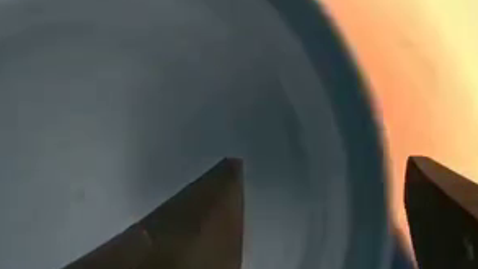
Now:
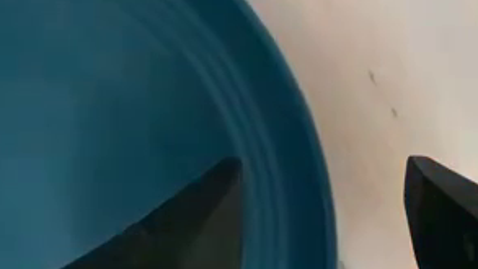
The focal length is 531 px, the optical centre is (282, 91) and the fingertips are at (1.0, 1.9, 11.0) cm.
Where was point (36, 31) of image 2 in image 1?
[119, 20]
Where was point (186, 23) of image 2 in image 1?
[247, 4]
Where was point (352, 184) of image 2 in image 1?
[406, 133]
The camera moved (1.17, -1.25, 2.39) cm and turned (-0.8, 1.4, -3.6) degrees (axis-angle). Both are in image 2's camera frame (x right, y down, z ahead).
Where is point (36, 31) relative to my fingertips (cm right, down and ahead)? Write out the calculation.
In image 1: (119, 20)
Lens distortion: small
With the camera's turn undone = (119, 20) rotated by (0.8, -1.4, 3.6) degrees = (109, 1)
Disparity in x = 109 − 36 = 73 px
Pixels from centre = 109 − 282 = -173 px
Depth = (focal length × move right − pixels from centre × move ahead) / disparity = (531 × 1.17 − (-173) × 2.39) / 73 = (621.27 − (-413.47)) / 73 = 1034.74 / 73 = 14.2 cm
Right of the camera = (x − centre x) × depth / focal length = (36 − 282) × 14.2 / 531 = -6.6 cm
Down from the camera = (y − centre y) × depth / focal length = (31 − 91) × 14.2 / 531 = -1.6 cm
From the fingertips = (right, down, depth) − fingertips = (-6.6, -1.6, 14.2) − (1.0, 1.9, 11.0) = (-7.6, -3.5, 3.2) cm
Between the fingers? no
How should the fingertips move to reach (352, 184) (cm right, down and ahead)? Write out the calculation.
In image 1: (406, 133)
Lens distortion: small
With the camera's turn undone = (406, 133) rotated by (0.8, -1.4, 3.6) degrees = (390, 133)
Disparity in y = 133 − 184 = -51 px
Pixels from centre = 133 − 91 = 42 px
Depth = (focal length × move down − pixels from centre × move ahead) / disparity = (531 × (-1.25) − 42 × 2.39) / (-51) = (-663.75 − 100.38) / (-51) = -764.13 / (-51) = 15.0 cm
Right of the camera = (x − centre x) × depth / focal length = (352 − 282) × 15.0 / 531 = 2.0 cm
Down from the camera = (y − centre y) × depth / focal length = (184 − 91) × 15.0 / 531 = 2.6 cm
From the fingertips = (right, down, depth) − fingertips = (2.0, 2.6, 15.0) − (1.0, 1.9, 11.0) = (1.0, 0.7, 4.0) cm
Between the fingers? no
